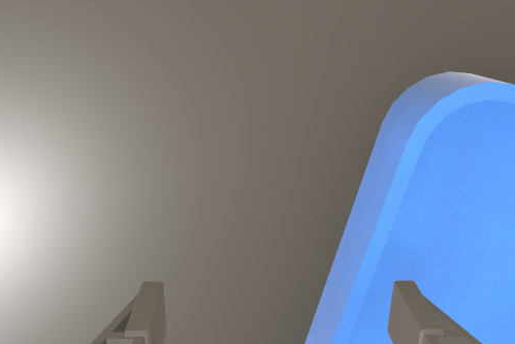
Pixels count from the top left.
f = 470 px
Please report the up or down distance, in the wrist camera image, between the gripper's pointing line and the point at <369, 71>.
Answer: 58 millimeters up
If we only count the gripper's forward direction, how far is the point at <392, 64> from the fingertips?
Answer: 29 millimeters
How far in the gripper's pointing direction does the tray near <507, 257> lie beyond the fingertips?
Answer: 25 millimeters
